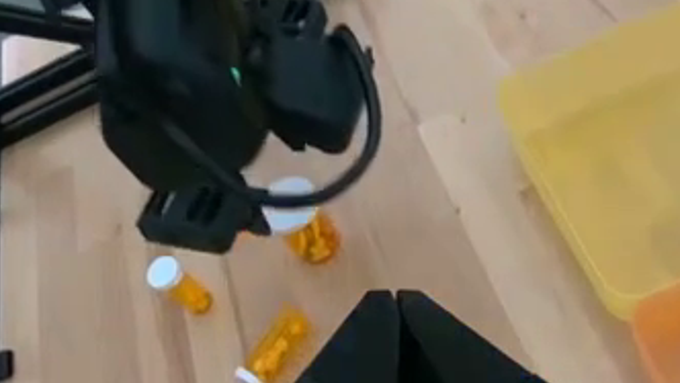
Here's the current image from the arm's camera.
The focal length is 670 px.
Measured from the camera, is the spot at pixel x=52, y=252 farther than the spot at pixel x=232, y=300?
Yes.
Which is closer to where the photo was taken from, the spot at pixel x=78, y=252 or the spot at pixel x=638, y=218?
The spot at pixel x=638, y=218.
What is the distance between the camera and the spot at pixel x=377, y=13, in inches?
25.4 inches.
